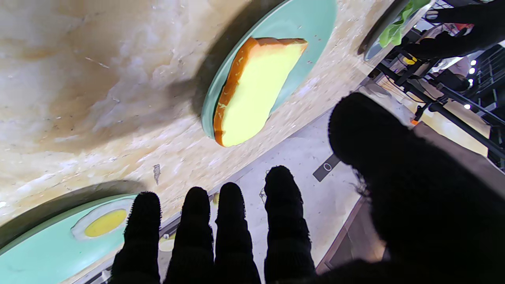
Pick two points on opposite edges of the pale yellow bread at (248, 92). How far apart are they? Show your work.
Physical size ~ 12.3 cm
Endpoints: (220, 144), (277, 39)
Size in the image = sqrt((277 - 220)**2 + (144 - 39)**2) = 119 px
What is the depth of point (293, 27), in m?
0.210
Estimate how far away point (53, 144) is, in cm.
13.7
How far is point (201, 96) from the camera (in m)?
0.205
